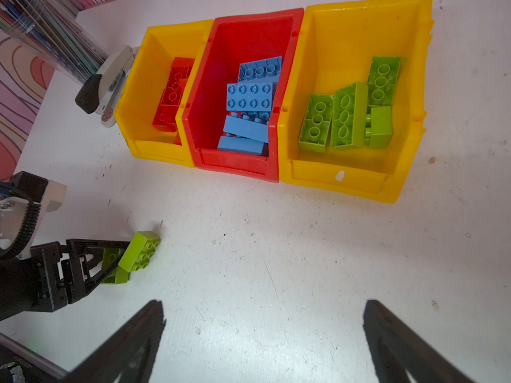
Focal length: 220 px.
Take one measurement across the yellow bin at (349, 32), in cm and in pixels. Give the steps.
Physical size ≈ 12.2 cm
Edge pixels: (289, 75), (423, 102)
Apparent size = √((423 - 289)² + (102 - 75)²) = 137 px
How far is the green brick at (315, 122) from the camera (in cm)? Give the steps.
Physical size ≈ 7.0 cm
Edge pixels: (310, 150), (322, 94)
Apparent size = √((322 - 310)² + (150 - 94)²) = 57 px
Distance = focal length · physical size / apparent size = 220 · 7.0 / 57 = 27.0 cm
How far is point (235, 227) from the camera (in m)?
0.289
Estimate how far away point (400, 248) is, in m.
0.225
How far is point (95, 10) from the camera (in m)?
0.568
